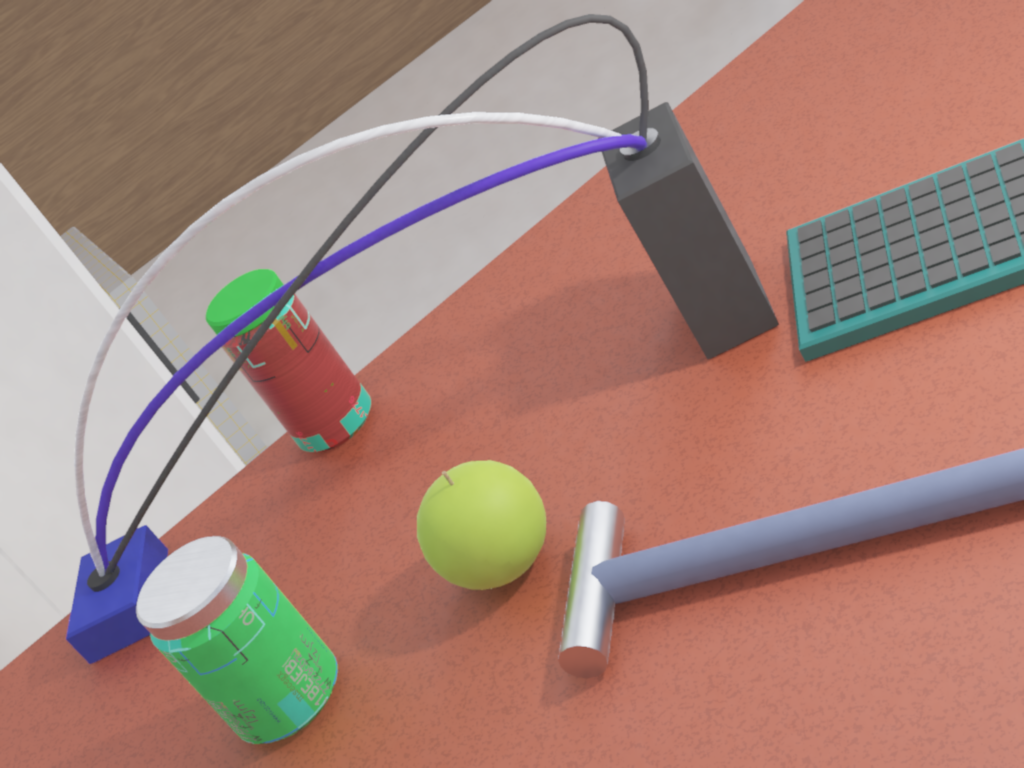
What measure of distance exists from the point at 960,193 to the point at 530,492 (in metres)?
0.33

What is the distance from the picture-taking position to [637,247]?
122.3 cm

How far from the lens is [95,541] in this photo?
3.805ft

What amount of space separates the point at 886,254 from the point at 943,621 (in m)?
0.29

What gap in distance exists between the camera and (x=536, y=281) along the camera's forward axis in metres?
1.26

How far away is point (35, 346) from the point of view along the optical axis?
1.86m

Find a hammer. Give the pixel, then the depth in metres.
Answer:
(756,545), 0.899 metres

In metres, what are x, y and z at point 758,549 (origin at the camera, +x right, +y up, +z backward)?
(0.131, -0.088, -0.898)

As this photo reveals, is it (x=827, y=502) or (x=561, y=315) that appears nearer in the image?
(x=827, y=502)

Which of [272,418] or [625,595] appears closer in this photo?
[625,595]

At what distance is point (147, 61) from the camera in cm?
393.9

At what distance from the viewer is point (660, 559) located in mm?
922

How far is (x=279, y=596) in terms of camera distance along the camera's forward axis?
990 mm

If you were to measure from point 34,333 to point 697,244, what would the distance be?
3.396 ft

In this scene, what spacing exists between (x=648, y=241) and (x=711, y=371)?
100 millimetres

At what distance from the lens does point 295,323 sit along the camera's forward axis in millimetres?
1171

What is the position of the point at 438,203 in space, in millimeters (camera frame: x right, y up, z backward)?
(-43, 107, -998)

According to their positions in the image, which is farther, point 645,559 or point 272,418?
point 272,418
